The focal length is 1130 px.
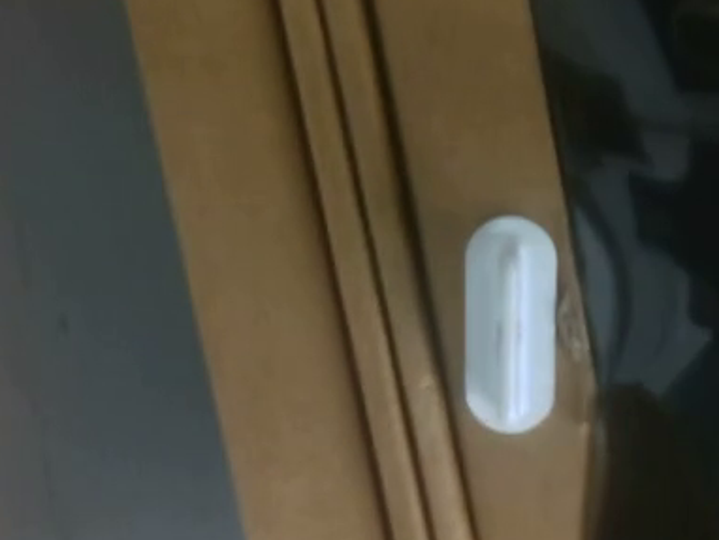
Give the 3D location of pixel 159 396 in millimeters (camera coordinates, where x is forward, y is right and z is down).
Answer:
(224, -39, 25)

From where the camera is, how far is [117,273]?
22.3 cm

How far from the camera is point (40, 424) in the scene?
23.1 centimetres

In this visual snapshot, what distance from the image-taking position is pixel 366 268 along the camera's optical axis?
0.688 feet

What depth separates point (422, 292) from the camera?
209 millimetres

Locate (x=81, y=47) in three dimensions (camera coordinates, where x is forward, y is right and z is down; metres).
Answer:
(0.218, -0.053, -0.042)

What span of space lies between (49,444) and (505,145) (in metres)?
0.11

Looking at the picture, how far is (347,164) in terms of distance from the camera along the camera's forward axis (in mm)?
208

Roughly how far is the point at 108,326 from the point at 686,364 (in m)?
0.11

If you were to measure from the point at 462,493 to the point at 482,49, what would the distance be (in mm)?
83

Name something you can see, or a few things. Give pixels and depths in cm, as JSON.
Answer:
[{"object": "white handle", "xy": [511, 324], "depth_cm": 20.3}]

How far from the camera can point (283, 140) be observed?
211mm

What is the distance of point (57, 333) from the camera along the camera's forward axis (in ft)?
0.75

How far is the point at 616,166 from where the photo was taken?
202 millimetres
